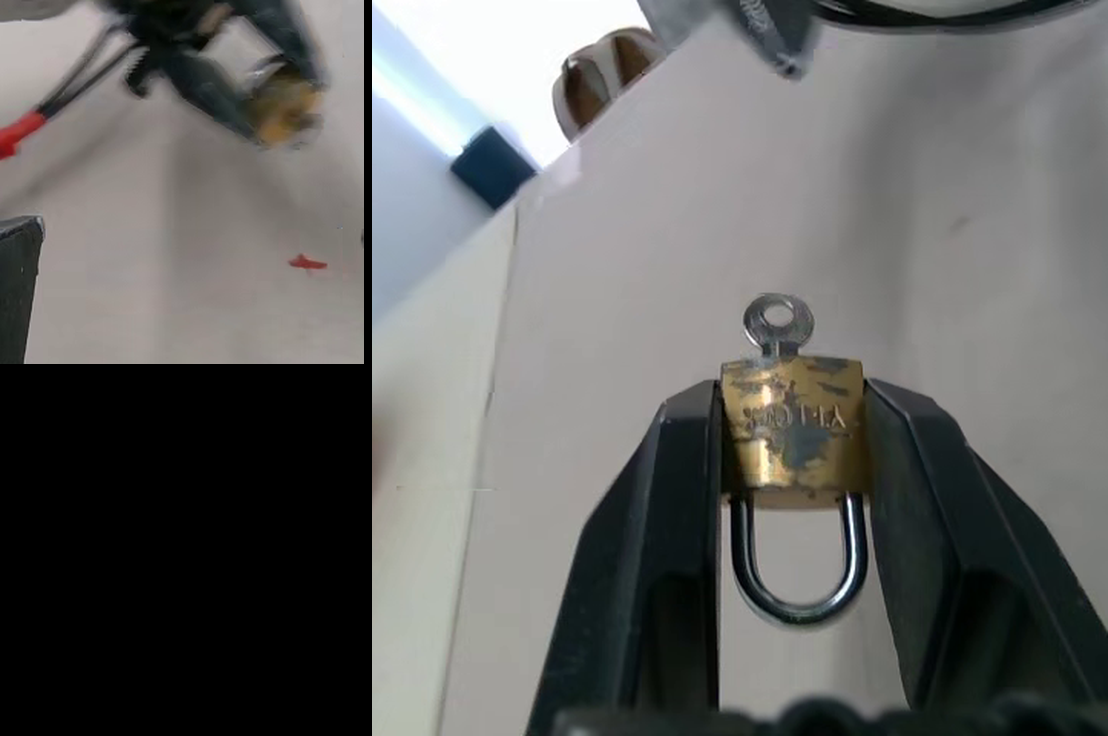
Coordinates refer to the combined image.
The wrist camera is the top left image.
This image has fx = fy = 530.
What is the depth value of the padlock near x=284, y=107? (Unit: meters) 0.185 m
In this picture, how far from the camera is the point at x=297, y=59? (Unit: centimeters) 18.6 cm
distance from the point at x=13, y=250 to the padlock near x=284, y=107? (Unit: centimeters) 12.4 cm
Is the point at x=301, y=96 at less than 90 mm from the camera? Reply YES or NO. NO
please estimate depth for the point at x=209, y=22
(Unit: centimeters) 22.2 cm
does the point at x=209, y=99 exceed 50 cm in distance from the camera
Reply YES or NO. NO
